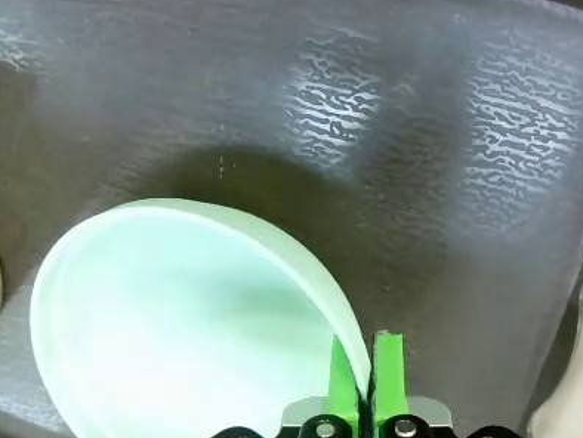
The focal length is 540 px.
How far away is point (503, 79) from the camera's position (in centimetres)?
15.9

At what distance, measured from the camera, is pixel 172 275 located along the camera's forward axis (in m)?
0.169

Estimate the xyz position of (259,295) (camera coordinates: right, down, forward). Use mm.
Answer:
(-10, 23, 166)

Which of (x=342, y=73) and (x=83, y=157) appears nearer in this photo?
(x=342, y=73)

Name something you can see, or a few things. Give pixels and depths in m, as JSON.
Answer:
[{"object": "mint green bowl", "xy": [176, 333], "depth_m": 0.178}]

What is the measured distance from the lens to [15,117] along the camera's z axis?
193mm

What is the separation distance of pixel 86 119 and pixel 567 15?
0.556 ft

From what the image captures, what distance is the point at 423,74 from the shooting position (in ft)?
0.534

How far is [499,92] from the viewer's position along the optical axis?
0.160m

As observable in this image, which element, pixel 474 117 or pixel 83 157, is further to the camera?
pixel 83 157

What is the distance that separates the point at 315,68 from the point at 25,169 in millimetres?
123

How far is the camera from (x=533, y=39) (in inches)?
6.03

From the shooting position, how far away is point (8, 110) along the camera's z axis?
193 millimetres

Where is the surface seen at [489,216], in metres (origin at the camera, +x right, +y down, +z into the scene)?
(0.066, -0.001, 0.173)

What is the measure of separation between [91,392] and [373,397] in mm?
114

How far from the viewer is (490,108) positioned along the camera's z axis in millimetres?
162

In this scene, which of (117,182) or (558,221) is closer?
(558,221)

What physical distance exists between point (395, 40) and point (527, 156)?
0.189 feet
